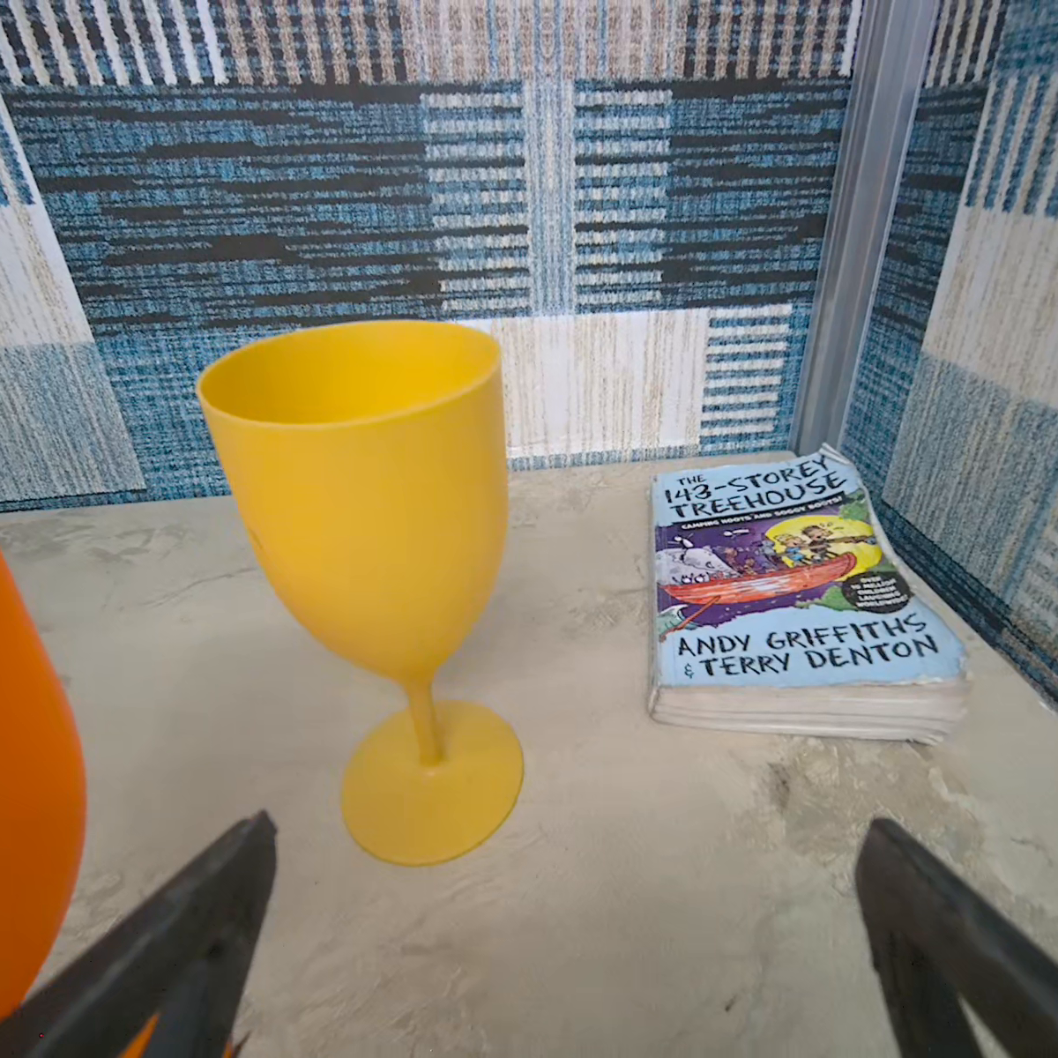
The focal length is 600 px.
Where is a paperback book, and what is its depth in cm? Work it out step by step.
Position in the image: (801, 588)
Endpoints: (656, 592), (916, 595)
Size in the image = √((916 - 656)² + (595 - 592)²) = 260 px
Actual size ≈ 12.4 cm
Distance from the camera = focal length · actual size / size in the image = 600 · 12.4 / 260 = 28.6 cm
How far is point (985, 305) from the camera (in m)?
0.357
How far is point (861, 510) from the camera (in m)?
0.343
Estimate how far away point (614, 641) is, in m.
0.315
